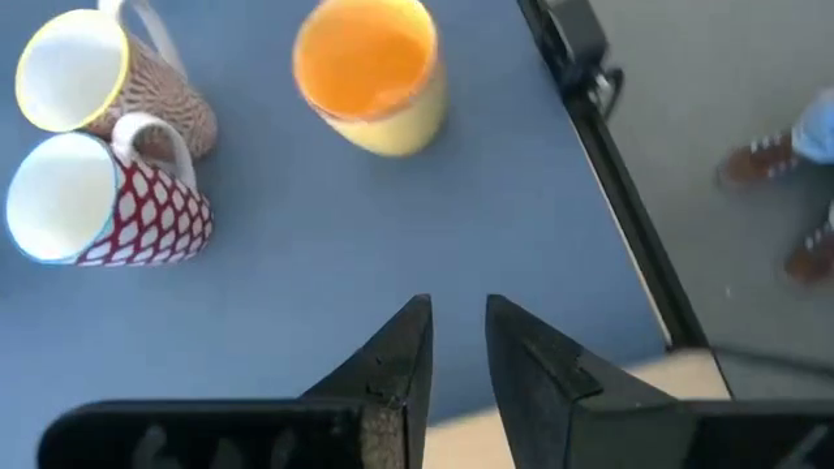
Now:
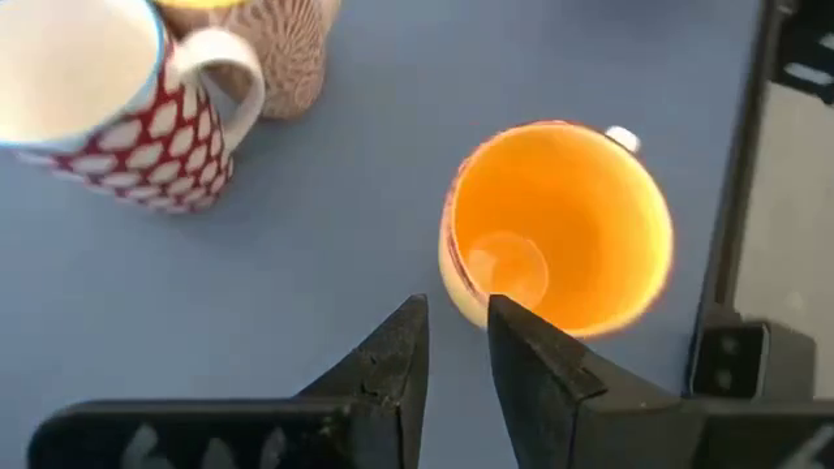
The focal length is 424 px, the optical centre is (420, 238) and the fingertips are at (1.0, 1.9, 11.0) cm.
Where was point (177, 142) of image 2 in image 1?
[145, 215]
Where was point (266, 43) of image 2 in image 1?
[154, 105]
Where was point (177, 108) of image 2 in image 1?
[133, 194]
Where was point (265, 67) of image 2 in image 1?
[166, 120]
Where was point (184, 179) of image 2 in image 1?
[166, 235]
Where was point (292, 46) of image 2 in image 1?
[170, 96]
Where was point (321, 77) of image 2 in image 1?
[206, 104]
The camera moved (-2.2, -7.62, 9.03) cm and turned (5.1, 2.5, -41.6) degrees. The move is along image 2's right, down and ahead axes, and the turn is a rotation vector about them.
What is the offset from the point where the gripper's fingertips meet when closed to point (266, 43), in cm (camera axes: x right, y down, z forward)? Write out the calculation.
Same point in image 1: (154, 105)
Lens distortion: too large to triangulate
Estimated depth: about 20.1 cm
Right of the camera = (x - centre x) * depth / focal length = (266 - 420) * 20.1 / 424 = -7.3 cm
Down from the camera = (y - centre y) * depth / focal length = (43 - 238) * 20.1 / 424 = -9.2 cm
From the fingertips = (right, down, depth) - fingertips = (-7.3, -9.2, 20.1) - (1.0, 1.9, 11.0) = (-8.3, -11.1, 9.1) cm
Between the fingers? no
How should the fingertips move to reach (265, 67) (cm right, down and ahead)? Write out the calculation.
Same point in image 1: (166, 120)
Lens distortion: small
With the camera's turn undone = (166, 120) rotated by (-5.1, -2.5, 41.6) degrees = (281, 13)
Shift in y = 13 - 67 = -54 px
Pixels from centre = 13 - 238 = -225 px
Depth = (focal length * move down - pixels from centre * move ahead) / shift = (424 * (-7.62) - (-225) * 9.03) / (-54) = (-3230.88 - (-2031.75)) / (-54) = -1199.13 / (-54) = 22.2 cm
Right of the camera: about -8.2 cm
Down from the camera: about -9.1 cm
From the fingertips = (right, down, depth) - fingertips = (-8.2, -9.1, 22.2) - (1.0, 1.9, 11.0) = (-9.2, -11.0, 11.2) cm
Between the fingers? no
